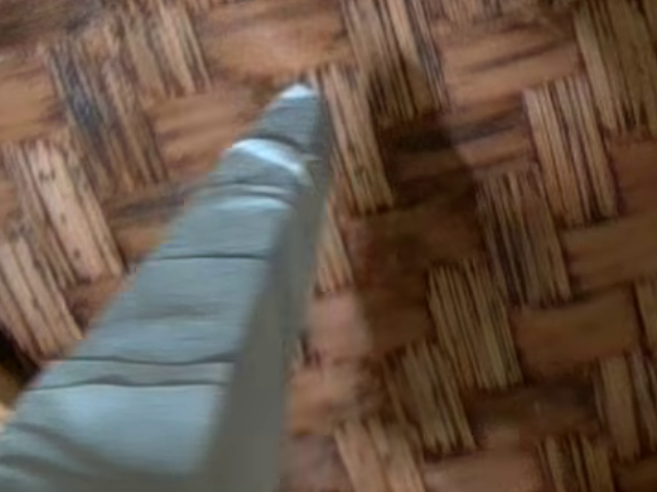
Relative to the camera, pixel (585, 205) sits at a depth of 7.1 inches.
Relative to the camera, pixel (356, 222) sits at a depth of 7.2 inches.
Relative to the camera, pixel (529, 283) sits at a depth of 7.2 inches.
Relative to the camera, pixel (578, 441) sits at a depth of 7.5 inches.
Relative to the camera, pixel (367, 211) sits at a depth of 7.2 inches.
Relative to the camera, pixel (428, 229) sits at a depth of 7.2 inches.
